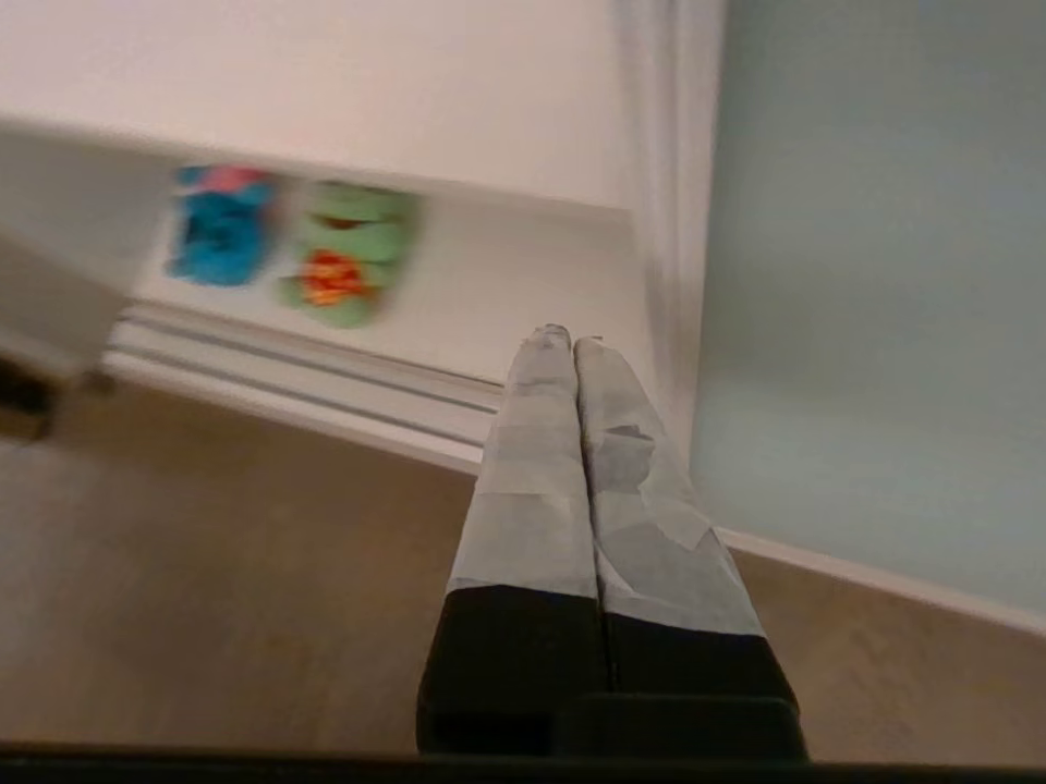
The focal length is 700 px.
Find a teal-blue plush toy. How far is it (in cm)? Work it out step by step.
Position in the image: (226, 241)
Edges: (185, 222), (270, 231)
Apparent size = √((270 - 185)² + (231 - 222)²) = 85 px
Actual size ≈ 10.7 cm
Depth = focal length · actual size / apparent size = 700 · 10.7 / 85 = 88.1 cm
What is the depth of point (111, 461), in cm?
102.4
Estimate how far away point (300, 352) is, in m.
0.915
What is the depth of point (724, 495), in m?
0.726
